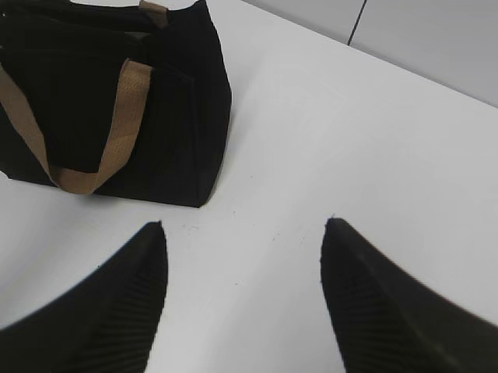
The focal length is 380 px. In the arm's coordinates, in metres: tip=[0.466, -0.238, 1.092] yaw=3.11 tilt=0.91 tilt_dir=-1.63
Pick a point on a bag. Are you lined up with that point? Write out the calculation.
Bag: pixel (180, 102)
Spot straight below the gripper: (231, 336)
Gap right in the picture: about -0.049 m
Gap up in the picture: about 0.185 m
Picture right, in the arm's axes = (cos(yaw), sin(yaw)) = (cos(3.11), sin(3.11)) = (-1.000, 0.032)
Picture up, in the arm's axes = (-sin(yaw), cos(yaw)) = (-0.032, -1.000)
Move = gap right * picture right + gap up * picture up = -0.049 * (-1.000, 0.032) + 0.185 * (-0.032, -1.000) = (0.043, -0.187) m
Goal = tip + move = (0.466, -0.238) + (0.043, -0.187) = (0.509, -0.425) m
Distance to move = sqrt(0.043^2 + (-0.187)^2) = 0.192 m
Lined up (within 0.02 m)? 0.192 >= 0.02, so no
